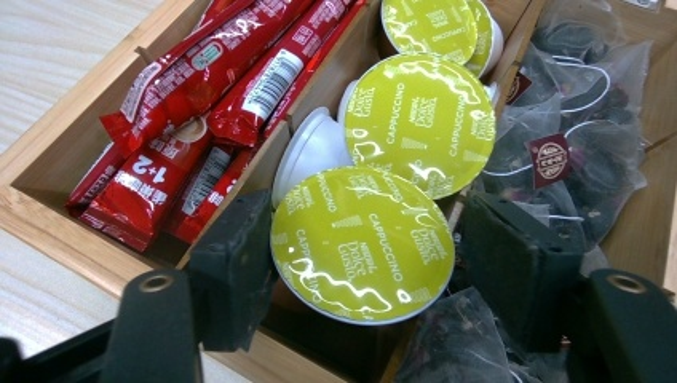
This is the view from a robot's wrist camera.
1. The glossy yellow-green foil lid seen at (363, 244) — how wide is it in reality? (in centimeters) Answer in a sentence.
The physical width of the glossy yellow-green foil lid seen at (363, 244) comes out to 4.3 cm.
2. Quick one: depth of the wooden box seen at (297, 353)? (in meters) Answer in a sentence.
The range from the camera to the wooden box seen at (297, 353) is 0.099 m.
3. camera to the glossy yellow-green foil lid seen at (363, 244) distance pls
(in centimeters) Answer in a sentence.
The glossy yellow-green foil lid seen at (363, 244) is at a depth of 8.1 cm.
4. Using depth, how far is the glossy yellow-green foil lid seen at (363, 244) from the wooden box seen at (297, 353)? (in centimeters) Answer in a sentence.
The direct distance between the glossy yellow-green foil lid seen at (363, 244) and the wooden box seen at (297, 353) works out to 4.2 cm.
